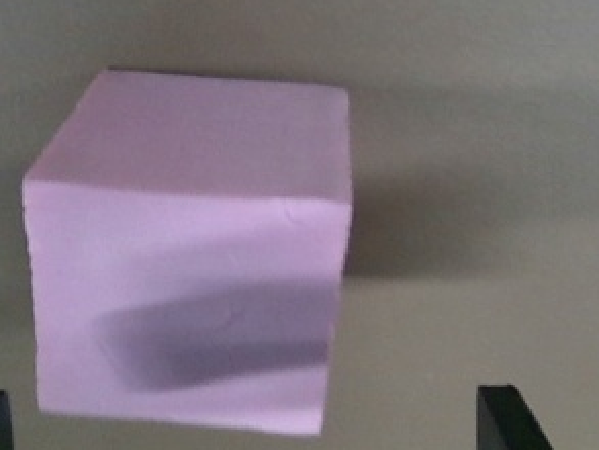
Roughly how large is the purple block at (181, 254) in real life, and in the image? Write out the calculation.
Real size ≈ 8.0 cm
Endpoints: (167, 420), (197, 78)
Size in the image = √((197 − 167)² + (420 − 78)²) = 343 px
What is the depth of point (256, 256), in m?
0.153
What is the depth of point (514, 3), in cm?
19.0
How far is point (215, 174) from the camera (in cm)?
15.8
